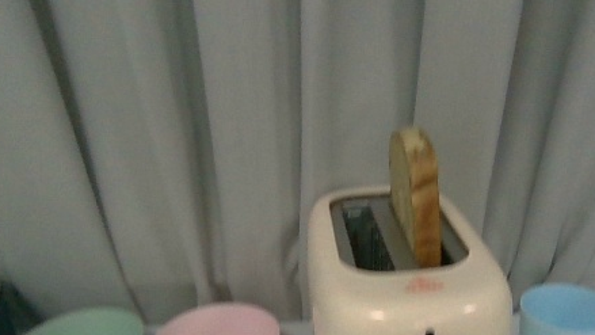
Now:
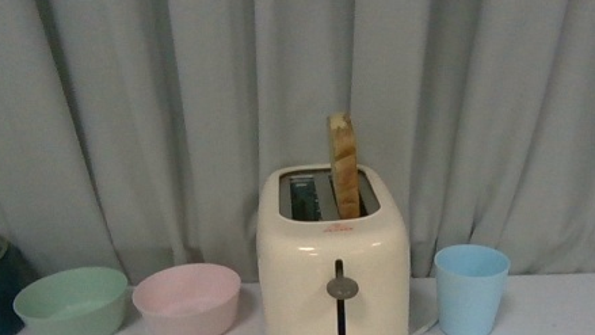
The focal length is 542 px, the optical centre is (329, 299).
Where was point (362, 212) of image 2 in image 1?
[444, 258]
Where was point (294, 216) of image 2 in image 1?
[357, 260]
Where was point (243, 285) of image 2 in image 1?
[281, 329]
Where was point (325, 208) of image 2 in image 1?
[392, 247]
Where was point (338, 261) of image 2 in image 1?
[428, 333]
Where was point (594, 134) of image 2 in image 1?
out of view
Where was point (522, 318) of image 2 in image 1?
out of view
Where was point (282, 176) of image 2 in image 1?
[333, 204]
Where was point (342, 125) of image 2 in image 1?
[419, 146]
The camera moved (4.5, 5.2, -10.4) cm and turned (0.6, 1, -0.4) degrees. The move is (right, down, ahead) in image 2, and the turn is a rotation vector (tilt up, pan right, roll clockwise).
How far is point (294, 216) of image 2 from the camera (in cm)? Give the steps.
Same point in image 1: (357, 260)
Lens distortion: small
Corrected for the turn = (357, 260) rotated by (-0.6, -1, 0.4) degrees = (348, 266)
Disparity in x = 348 - 294 = 54 px
Pixels from centre = 348 - 329 = 19 px
Depth = (focal length × move right - pixels from centre × move ahead) / disparity = (542 × 4.5 - 19 × (-10.4)) / 54 = (2439 - (-197.6)) / 54 = 2636.6 / 54 = 48.8 cm
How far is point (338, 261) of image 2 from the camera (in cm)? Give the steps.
Same point in image 1: (428, 333)
Lens distortion: small
Corrected for the turn = (428, 333) rotated by (-0.6, -1, 0.4) degrees = (418, 339)
Disparity in x = 418 - 338 = 80 px
Pixels from centre = 418 - 329 = 89 px
Depth = (focal length × move right - pixels from centre × move ahead) / disparity = (542 × 4.5 - 89 × (-10.4)) / 80 = (2439 - (-925.6)) / 80 = 3364.6 / 80 = 42.1 cm
